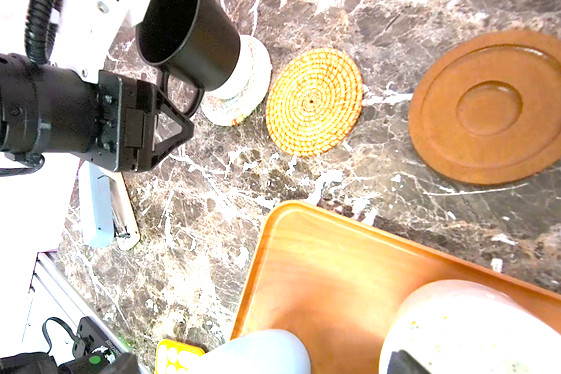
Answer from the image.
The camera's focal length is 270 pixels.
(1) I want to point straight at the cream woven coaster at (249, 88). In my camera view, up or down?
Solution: Up
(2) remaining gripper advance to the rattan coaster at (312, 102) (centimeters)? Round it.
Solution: Around 24 centimetres
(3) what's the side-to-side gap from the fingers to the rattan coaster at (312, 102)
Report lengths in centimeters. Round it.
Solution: Right by 5 centimetres
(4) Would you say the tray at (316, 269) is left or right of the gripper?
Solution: Right
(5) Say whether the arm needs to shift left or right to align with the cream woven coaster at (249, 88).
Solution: Left
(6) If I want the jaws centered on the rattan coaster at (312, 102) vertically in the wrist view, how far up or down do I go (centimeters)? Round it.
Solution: Up by 5 centimetres
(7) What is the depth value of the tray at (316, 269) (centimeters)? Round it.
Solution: Around 28 centimetres
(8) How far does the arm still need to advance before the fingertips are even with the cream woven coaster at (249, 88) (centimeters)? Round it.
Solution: Around 29 centimetres
